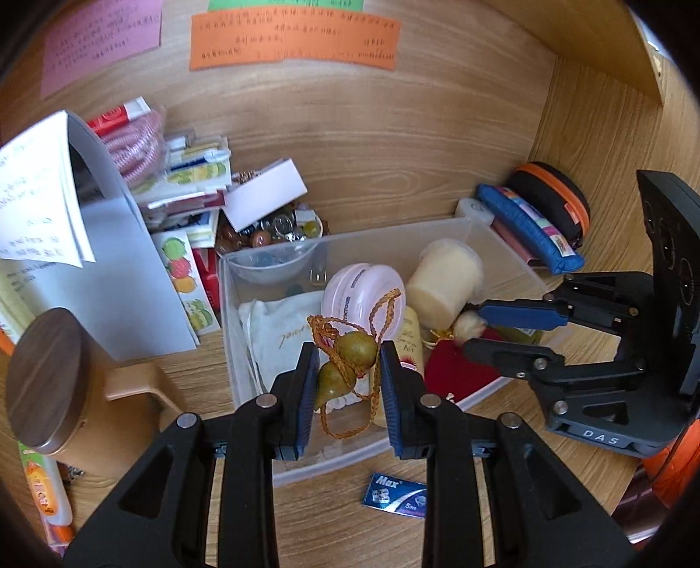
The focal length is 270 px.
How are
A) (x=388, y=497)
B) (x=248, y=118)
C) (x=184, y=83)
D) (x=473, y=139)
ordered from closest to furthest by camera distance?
1. (x=388, y=497)
2. (x=184, y=83)
3. (x=248, y=118)
4. (x=473, y=139)

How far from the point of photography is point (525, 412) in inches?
7.44

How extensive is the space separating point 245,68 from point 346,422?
31.5 centimetres

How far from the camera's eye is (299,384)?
8.8cm

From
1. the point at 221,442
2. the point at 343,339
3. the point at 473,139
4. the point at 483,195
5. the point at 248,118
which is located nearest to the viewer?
the point at 221,442

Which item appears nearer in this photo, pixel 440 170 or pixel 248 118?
pixel 248 118

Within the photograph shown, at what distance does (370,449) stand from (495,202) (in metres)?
0.391

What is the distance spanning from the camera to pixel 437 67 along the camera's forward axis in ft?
0.755

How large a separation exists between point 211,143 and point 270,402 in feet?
0.675

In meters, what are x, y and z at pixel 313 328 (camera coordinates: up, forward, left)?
(-0.023, 0.131, 0.018)

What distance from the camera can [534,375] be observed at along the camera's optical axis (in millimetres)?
103

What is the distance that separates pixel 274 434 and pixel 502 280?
0.256 m

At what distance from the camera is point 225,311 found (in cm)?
15.4

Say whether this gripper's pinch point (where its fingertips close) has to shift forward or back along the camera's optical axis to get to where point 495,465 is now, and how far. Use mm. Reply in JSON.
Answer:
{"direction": "back", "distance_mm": 75}

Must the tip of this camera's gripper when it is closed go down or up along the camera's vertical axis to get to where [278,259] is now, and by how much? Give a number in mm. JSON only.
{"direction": "up", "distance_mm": 54}

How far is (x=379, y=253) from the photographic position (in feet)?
0.805

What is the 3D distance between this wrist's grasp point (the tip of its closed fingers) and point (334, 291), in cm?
4.6

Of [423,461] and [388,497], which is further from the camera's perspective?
[423,461]

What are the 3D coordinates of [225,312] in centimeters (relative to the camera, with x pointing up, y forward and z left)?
(-1.8, 15.3, 7.7)

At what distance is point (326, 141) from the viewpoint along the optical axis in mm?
262

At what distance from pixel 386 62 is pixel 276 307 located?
27.1cm

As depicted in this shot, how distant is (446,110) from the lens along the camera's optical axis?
279mm

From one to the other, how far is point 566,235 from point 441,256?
0.264 meters

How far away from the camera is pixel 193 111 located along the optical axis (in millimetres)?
181

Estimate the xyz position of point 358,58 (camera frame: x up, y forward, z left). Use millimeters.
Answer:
(228, 202, -9)

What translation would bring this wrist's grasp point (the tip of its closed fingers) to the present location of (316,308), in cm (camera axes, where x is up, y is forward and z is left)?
(1.6, 6.4, 2.4)

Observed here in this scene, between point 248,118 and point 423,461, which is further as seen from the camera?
point 248,118
